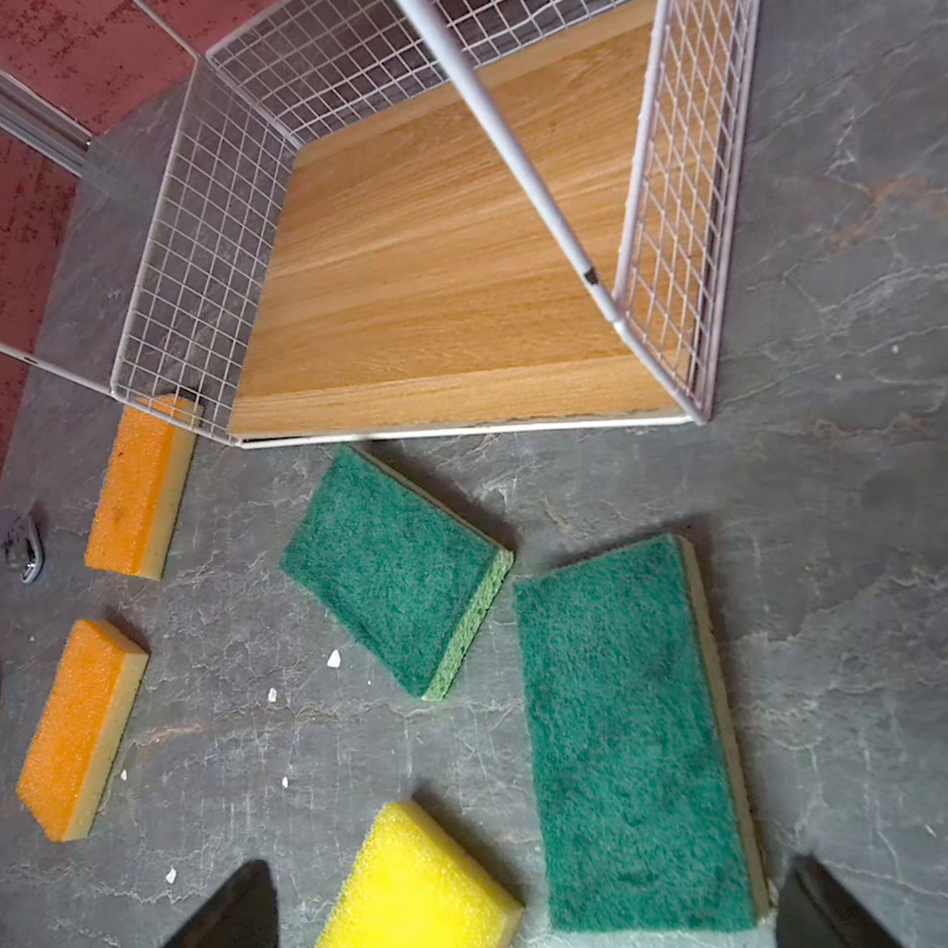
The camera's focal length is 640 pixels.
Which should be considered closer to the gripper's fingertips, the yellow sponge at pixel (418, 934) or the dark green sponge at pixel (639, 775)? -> The dark green sponge
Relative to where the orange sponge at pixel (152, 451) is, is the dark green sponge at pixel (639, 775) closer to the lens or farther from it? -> Closer
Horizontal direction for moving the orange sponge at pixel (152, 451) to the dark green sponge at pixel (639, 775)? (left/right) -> Right
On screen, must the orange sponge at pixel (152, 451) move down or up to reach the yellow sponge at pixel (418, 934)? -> Down
